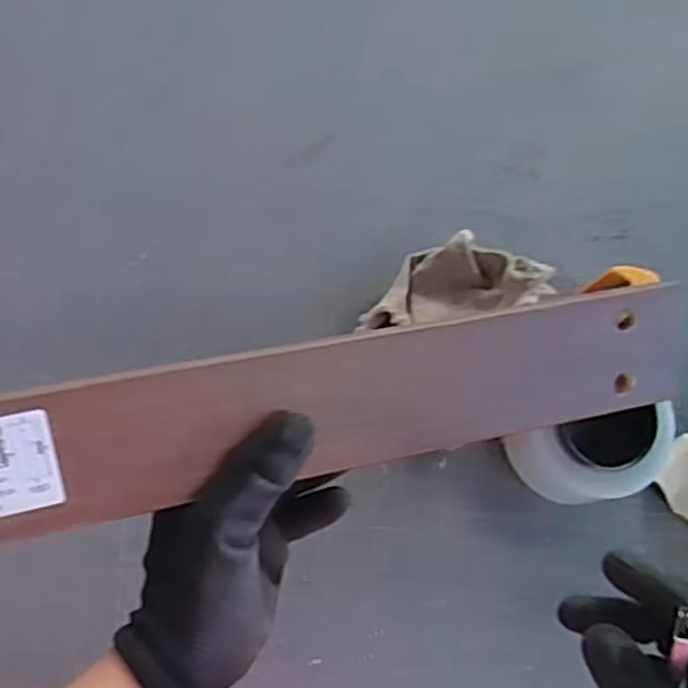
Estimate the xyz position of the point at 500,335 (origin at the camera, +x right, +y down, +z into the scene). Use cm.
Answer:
(7.1, 0.1, 39.2)

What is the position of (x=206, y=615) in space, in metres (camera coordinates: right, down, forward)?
(-0.058, 0.115, 0.304)

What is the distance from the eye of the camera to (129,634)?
30.4 centimetres

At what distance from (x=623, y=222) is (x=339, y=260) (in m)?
0.262

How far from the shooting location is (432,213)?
28.53 inches

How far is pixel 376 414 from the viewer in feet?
1.223

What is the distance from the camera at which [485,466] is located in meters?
0.660

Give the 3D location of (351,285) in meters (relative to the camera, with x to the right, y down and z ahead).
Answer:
(0.001, -0.041, 0.672)

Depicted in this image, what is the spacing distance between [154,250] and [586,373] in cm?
35.9

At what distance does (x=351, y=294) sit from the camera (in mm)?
669

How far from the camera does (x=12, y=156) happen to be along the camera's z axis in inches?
24.84

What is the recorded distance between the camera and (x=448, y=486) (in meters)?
0.643

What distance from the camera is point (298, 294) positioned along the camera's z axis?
648 millimetres

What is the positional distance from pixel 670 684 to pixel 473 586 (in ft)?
1.027

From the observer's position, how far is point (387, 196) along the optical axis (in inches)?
28.12
